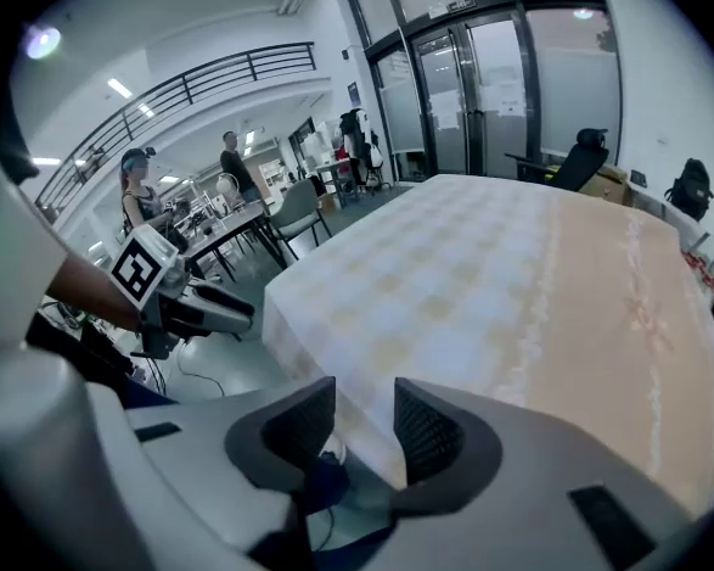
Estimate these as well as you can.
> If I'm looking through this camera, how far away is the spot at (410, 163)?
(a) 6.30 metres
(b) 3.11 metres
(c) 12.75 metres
(b) 3.11 metres
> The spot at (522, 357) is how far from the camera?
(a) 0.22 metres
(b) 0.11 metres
(b) 0.11 metres
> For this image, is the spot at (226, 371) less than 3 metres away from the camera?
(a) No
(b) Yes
(b) Yes
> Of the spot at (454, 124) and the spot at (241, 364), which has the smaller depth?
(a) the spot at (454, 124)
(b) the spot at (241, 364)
(b) the spot at (241, 364)
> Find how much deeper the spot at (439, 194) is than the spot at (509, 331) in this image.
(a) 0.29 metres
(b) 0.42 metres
(a) 0.29 metres
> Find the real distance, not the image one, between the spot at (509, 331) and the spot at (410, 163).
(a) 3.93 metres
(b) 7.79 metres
(a) 3.93 metres
